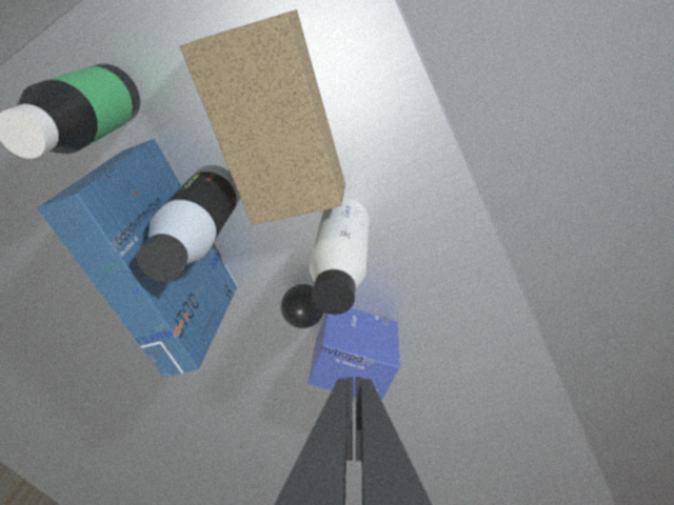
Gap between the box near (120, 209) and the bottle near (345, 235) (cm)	10.6
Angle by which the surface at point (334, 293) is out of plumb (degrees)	90
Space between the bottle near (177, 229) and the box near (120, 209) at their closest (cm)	0.5
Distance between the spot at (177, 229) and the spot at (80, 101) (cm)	10.4
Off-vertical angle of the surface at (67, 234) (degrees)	90
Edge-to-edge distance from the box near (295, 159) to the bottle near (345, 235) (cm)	1.2
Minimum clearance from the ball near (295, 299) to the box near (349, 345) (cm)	0.4
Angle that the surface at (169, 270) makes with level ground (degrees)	0
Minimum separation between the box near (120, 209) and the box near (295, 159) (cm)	6.4
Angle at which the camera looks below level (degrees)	58
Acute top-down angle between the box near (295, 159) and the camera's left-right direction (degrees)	75
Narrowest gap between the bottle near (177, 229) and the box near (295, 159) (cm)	1.5
